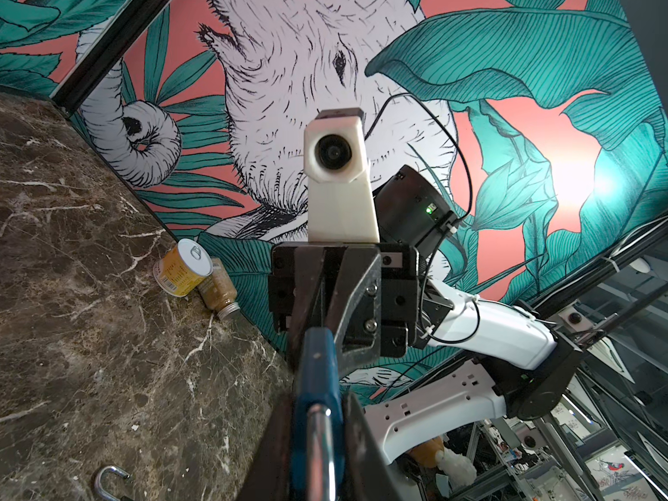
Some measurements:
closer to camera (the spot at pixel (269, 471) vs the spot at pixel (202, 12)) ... The spot at pixel (269, 471)
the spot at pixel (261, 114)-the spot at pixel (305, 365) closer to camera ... The spot at pixel (305, 365)
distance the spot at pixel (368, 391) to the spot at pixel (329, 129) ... 79.2 centimetres
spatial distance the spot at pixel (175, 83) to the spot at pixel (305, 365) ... 68.8 centimetres
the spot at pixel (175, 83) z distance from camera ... 57.9 centimetres
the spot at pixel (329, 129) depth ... 16.1 centimetres
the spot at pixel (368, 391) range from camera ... 82.0 centimetres
